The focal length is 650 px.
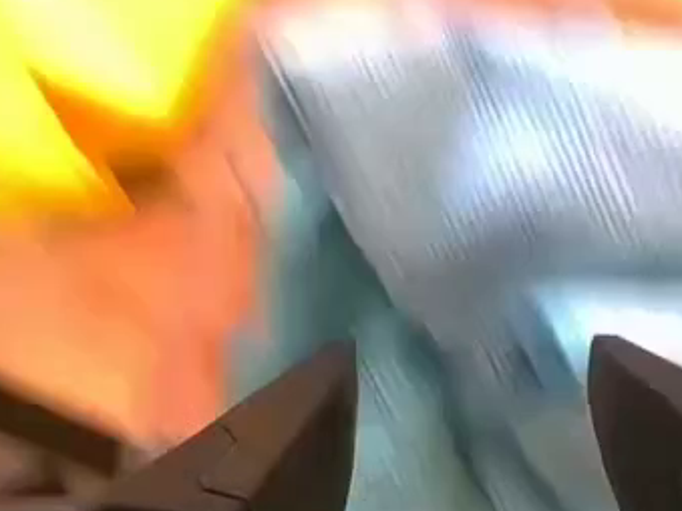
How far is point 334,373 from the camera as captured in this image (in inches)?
3.51

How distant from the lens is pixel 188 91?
0.227m

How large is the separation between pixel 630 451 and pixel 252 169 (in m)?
0.182

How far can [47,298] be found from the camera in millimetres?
254

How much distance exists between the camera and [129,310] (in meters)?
0.252

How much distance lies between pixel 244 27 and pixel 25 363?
0.485 feet

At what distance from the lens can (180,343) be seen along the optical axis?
25.2cm

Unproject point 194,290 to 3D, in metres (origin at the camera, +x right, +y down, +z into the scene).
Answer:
(-0.053, 0.013, 0.249)

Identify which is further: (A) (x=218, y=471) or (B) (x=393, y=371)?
(B) (x=393, y=371)

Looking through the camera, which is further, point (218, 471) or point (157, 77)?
point (157, 77)

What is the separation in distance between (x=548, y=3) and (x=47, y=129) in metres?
0.171

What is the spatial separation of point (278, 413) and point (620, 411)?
0.048 m

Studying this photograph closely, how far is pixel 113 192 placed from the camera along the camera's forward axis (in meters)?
0.246

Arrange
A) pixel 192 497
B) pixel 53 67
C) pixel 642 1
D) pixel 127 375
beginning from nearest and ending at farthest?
pixel 192 497 → pixel 53 67 → pixel 642 1 → pixel 127 375

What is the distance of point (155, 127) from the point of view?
0.224 metres

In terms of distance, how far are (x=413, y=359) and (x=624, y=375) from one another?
0.153m

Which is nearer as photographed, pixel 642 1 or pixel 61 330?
pixel 642 1

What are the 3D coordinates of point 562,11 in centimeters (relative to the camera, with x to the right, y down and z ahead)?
(8.0, -8.9, 22.8)

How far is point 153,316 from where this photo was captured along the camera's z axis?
25.1cm

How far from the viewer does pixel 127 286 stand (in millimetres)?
251

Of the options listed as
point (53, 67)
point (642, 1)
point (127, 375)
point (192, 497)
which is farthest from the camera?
point (127, 375)

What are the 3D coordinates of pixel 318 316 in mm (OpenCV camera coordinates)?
(-7, 23, 246)

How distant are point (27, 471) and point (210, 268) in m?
0.105
